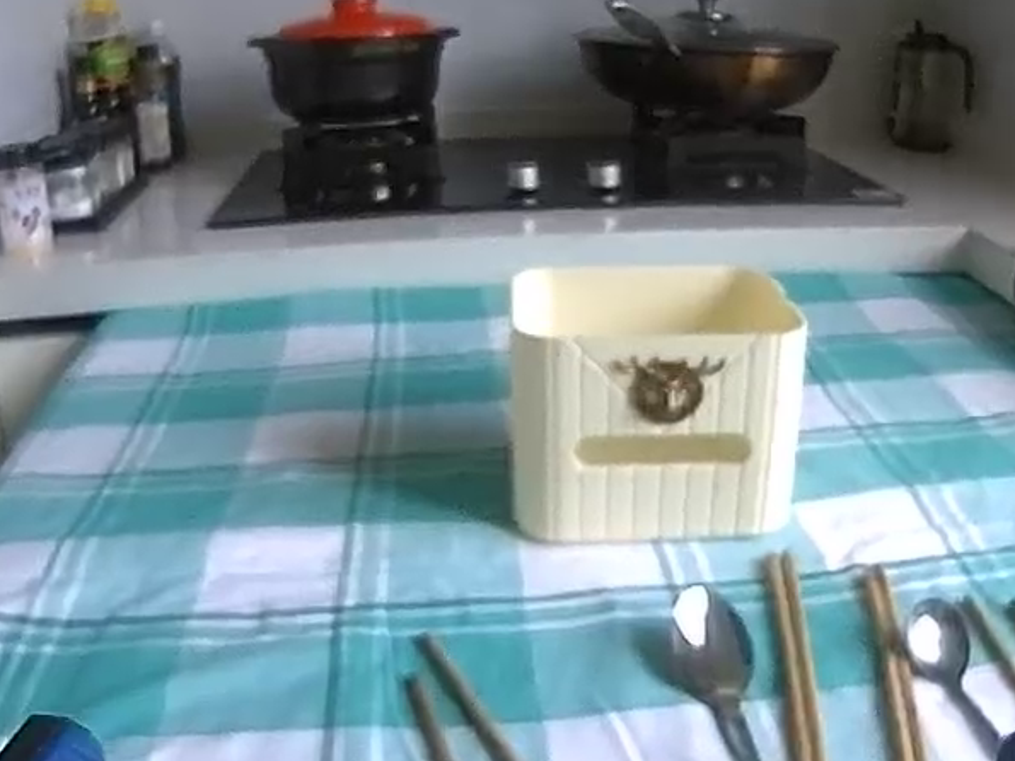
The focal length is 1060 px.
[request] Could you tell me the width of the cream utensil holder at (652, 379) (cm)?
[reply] 15.8 centimeters.
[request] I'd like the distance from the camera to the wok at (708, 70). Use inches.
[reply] 44.0 inches.
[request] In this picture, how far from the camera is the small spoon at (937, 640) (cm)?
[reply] 48.1 centimeters.
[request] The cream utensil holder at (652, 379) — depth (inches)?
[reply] 21.9 inches.
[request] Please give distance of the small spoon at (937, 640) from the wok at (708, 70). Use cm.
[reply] 80.9 centimeters.
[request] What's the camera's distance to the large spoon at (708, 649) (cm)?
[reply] 48.3 centimeters.
